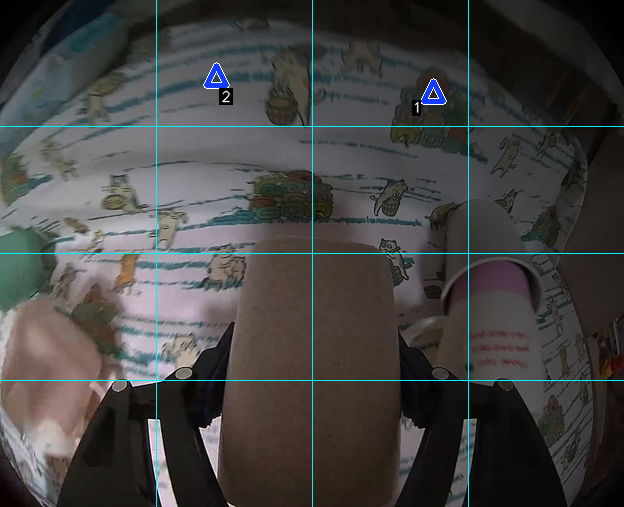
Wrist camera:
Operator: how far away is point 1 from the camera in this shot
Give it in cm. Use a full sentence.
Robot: Seen from the camera, point 1 lies at a depth of 11.2 cm.
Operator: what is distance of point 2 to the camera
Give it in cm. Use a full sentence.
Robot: Measured from the camera, point 2 is 9.5 cm away.
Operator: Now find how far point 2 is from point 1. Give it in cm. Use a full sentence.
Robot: From point 1 to point 2 it is 13.4 cm.
